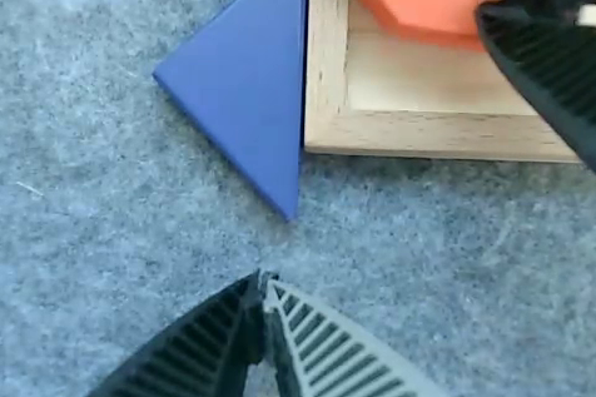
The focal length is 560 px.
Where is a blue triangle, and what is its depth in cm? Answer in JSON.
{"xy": [236, 77], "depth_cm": 12.7}
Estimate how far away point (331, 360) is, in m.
0.10
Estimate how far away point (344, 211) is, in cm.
13.5
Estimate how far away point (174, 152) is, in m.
0.14
